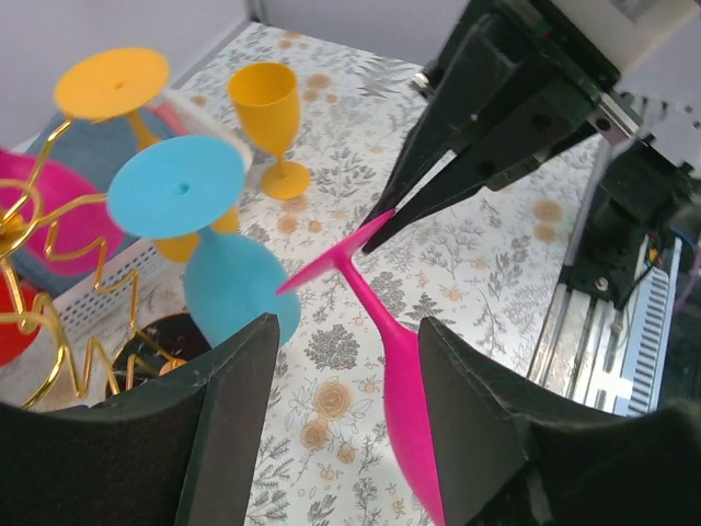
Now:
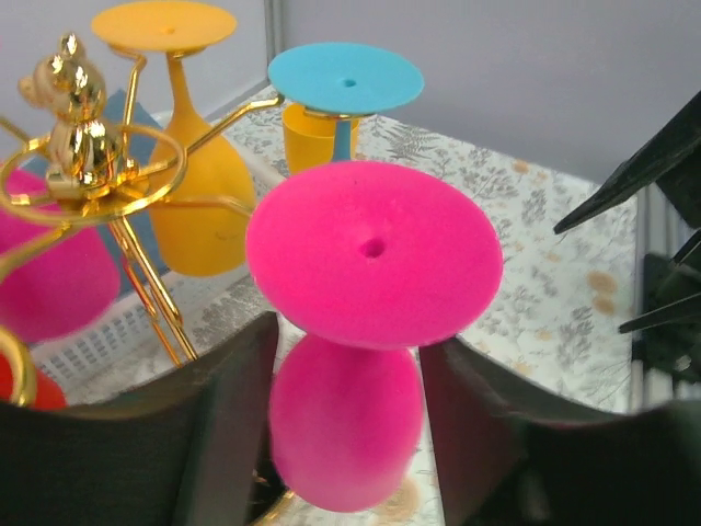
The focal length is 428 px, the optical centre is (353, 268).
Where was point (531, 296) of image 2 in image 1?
[475, 228]
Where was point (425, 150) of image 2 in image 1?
[396, 84]
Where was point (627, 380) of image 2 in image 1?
[548, 302]
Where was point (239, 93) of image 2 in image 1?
[221, 38]
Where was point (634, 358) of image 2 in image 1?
[560, 282]
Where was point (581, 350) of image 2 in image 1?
[511, 276]
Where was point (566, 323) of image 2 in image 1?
[504, 252]
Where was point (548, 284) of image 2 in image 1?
[494, 215]
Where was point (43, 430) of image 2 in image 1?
on the gripper
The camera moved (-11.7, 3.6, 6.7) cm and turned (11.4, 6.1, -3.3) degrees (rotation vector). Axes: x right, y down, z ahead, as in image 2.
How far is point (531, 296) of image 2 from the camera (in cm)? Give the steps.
Match in image 1: (475, 228)
Lens distortion: small
Without the rotation = (475, 228) rotated by (-11.4, -6.1, 3.3) degrees = (427, 319)
Disparity in x = 427 − 531 = -104 px
Pixels from centre = 427 − 353 = 74 px
Depth = (focal length × move right − pixels from centre × move ahead) ÷ disparity = (428 × (-11.7) − 74 × 6.7) ÷ (-104) = (-5007.6 − 495.8) ÷ (-104) = -5503.4 ÷ (-104) = 52.9 cm
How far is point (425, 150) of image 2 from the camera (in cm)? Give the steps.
Match in image 1: (396, 84)
Lens distortion: small
Without the rotation = (396, 84) rotated by (-11.4, -6.1, 3.3) degrees = (356, 180)
Disparity in x = 356 − 425 = -69 px
Pixels from centre = 356 − 353 = 3 px
Depth = (focal length × move right − pixels from centre × move ahead) ÷ disparity = (428 × (-11.7) − 3 × 6.7) ÷ (-69) = (-5007.6 − 20.1) ÷ (-69) = -5027.7 ÷ (-69) = 72.9 cm
